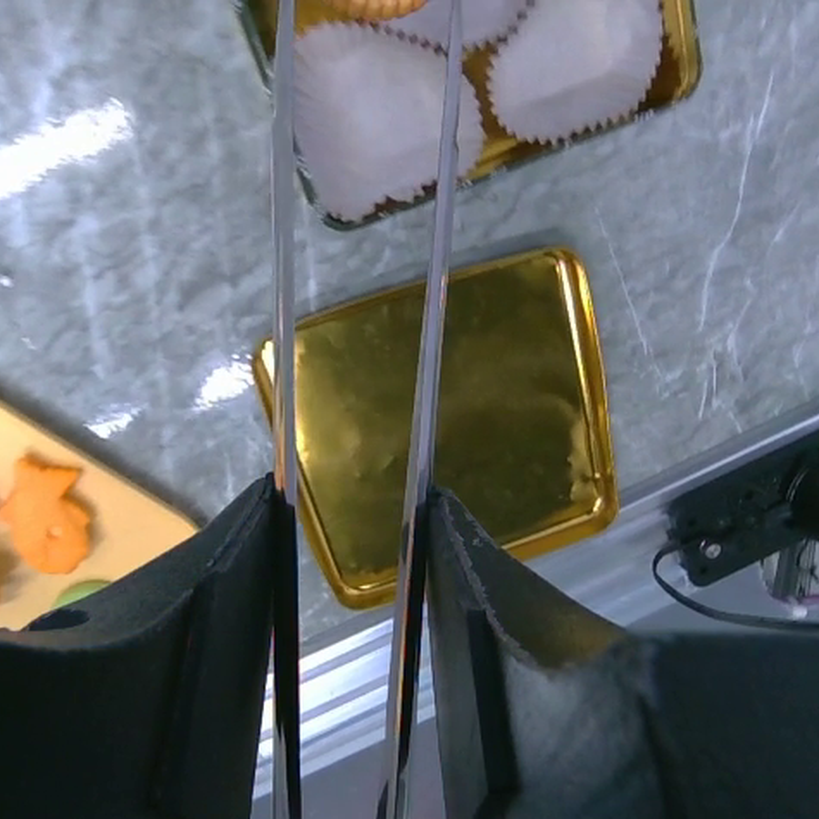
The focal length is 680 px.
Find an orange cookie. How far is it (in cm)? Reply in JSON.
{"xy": [47, 525], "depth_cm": 33.4}
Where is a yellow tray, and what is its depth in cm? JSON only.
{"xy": [521, 440], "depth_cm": 38.3}
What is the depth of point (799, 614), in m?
0.471
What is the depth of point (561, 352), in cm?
36.6
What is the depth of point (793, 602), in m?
0.468
